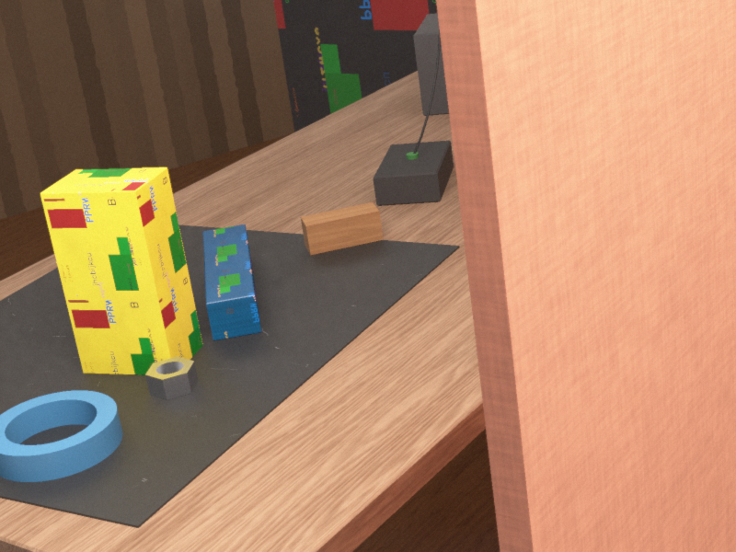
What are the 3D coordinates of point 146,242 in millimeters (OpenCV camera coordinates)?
(-191, -29, 1164)

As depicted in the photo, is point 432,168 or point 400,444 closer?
point 400,444

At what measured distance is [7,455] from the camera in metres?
1.06

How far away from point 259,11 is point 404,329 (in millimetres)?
3584

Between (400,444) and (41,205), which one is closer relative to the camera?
(400,444)

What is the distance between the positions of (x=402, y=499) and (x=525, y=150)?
453mm

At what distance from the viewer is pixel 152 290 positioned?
1.18 m

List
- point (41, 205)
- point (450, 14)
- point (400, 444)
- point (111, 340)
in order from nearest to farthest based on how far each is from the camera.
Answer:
1. point (450, 14)
2. point (400, 444)
3. point (111, 340)
4. point (41, 205)

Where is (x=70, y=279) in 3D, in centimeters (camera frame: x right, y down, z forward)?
(-26.7, 0.3, 120.6)

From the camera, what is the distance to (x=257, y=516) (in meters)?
0.98

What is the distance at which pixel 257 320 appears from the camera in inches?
50.03

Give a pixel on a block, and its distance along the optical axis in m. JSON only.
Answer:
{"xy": [341, 228], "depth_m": 1.443}

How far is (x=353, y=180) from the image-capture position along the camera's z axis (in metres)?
1.67

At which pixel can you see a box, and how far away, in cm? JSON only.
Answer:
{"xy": [230, 283], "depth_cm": 129.5}

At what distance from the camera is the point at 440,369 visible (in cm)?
115.9

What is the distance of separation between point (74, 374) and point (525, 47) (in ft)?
2.44

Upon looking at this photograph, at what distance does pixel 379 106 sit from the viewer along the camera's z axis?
197.4 cm

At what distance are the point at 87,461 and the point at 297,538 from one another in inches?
8.67

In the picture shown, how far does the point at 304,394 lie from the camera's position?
3.774 ft
